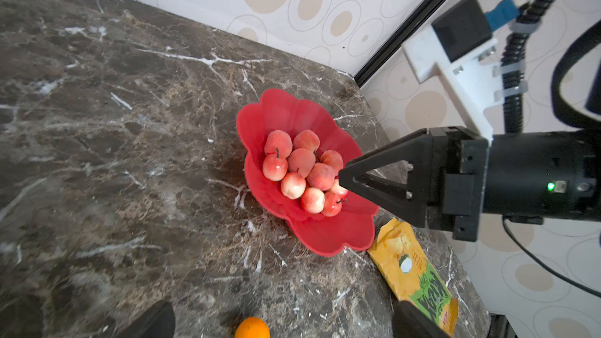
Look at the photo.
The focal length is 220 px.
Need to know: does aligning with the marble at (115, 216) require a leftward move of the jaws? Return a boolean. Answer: true
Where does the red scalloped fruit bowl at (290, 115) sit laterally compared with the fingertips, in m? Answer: 0.015 metres right
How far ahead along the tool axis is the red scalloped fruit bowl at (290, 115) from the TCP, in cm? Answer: 32.4 centimetres
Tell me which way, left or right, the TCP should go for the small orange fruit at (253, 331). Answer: left
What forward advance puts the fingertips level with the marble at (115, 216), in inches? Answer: 4.4 inches
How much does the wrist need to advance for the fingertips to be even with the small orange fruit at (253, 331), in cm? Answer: 6.2 centimetres
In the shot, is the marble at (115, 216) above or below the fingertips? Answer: above
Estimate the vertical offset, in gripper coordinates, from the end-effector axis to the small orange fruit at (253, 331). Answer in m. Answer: 0.113 metres down
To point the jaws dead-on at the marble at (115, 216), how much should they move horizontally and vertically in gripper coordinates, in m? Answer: 0.154 metres left; 0.029 metres down
